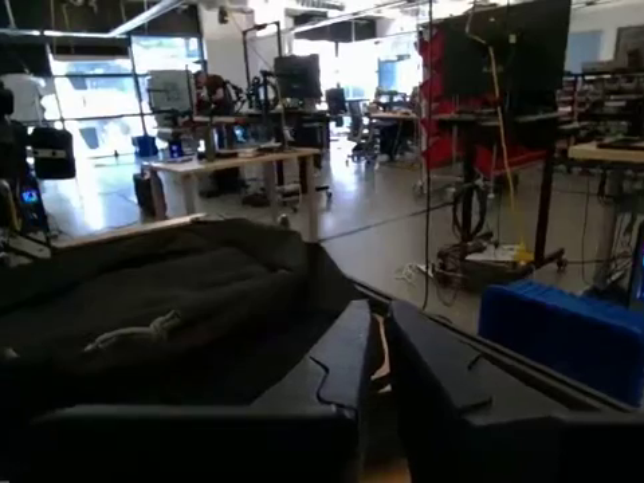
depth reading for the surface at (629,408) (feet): 1
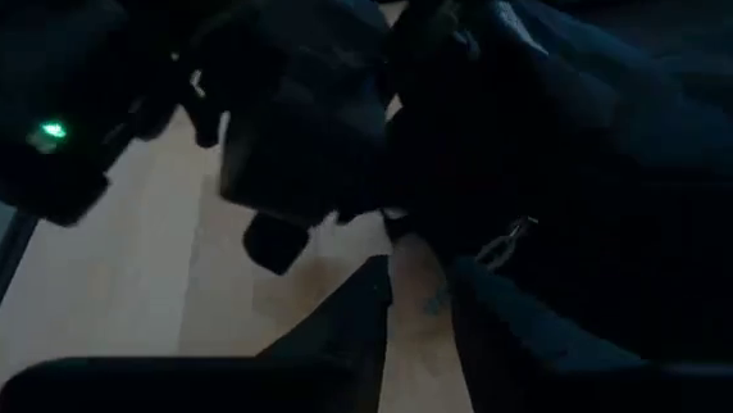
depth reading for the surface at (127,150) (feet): 1
